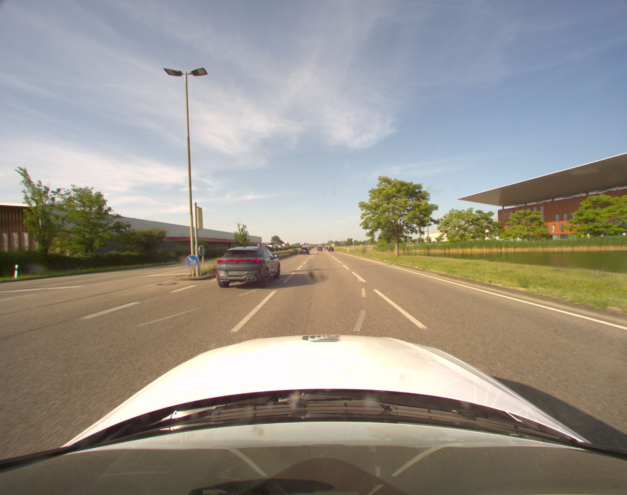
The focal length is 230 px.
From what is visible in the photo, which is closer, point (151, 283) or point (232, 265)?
point (232, 265)

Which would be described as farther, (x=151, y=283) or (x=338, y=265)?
(x=338, y=265)

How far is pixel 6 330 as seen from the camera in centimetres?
445

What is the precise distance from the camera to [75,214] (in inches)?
1180

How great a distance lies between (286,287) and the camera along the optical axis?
29.5ft

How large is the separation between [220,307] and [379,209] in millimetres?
29039

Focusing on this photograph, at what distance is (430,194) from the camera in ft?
110

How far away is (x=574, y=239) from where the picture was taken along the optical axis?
46.4 metres

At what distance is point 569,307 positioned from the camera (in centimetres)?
568

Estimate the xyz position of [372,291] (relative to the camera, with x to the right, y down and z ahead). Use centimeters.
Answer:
(188, 153, 805)

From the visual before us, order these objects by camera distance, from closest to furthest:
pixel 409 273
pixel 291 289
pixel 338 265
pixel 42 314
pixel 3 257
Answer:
pixel 42 314, pixel 291 289, pixel 409 273, pixel 338 265, pixel 3 257

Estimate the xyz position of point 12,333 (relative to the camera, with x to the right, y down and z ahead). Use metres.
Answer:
(-5.55, 1.57, 4.27)

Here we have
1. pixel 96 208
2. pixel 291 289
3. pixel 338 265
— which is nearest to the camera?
pixel 291 289

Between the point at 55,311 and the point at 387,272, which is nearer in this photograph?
the point at 55,311

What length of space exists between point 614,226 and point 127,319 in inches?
2992

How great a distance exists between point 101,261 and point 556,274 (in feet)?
152

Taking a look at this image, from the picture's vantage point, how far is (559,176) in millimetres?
72533

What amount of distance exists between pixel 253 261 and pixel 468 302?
252 inches

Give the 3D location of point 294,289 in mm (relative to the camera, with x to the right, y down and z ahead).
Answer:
(-835, 1549, 8402)

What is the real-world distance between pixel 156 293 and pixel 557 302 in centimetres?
1179

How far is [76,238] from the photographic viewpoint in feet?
104

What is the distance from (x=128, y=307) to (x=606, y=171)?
108277mm

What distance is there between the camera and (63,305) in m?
6.35
